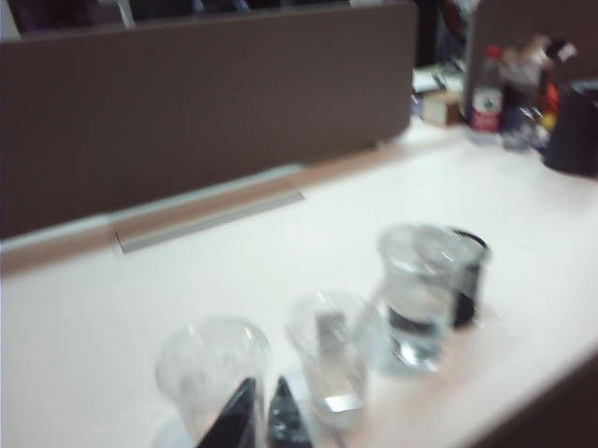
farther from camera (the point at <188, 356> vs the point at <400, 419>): The point at <400, 419>
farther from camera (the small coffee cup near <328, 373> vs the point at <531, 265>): The point at <531, 265>
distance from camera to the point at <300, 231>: 31 inches
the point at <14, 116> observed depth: 28 inches
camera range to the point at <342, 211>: 34 inches
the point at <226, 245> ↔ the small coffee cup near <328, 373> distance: 16 inches
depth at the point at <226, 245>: 30 inches
